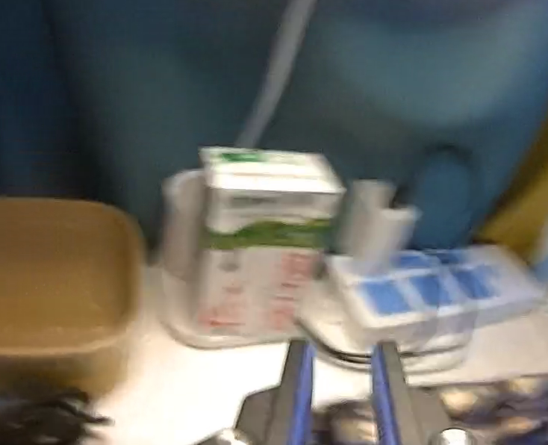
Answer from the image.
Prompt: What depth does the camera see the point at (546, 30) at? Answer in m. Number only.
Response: 0.20

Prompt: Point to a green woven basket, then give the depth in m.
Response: no green woven basket visible

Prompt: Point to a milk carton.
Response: (266, 237)

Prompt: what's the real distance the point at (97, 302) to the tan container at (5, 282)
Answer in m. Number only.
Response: 0.06

